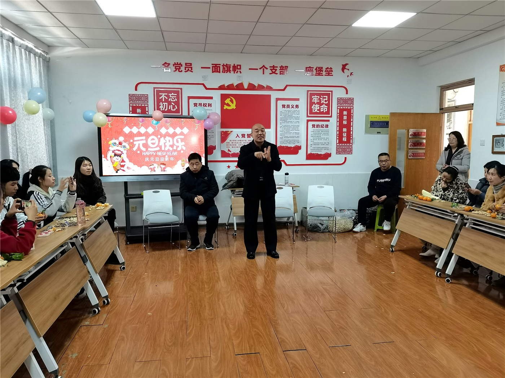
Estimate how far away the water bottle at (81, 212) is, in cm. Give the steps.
Opposite edges: (79, 198), (79, 225)
Real size ≈ 23.4 cm
Apparent size = 225 - 198 = 27 px
Focal length ≈ 410 px
Depth = focal length × real size / apparent size = 410 × 23.4 / 27 = 355.3 cm
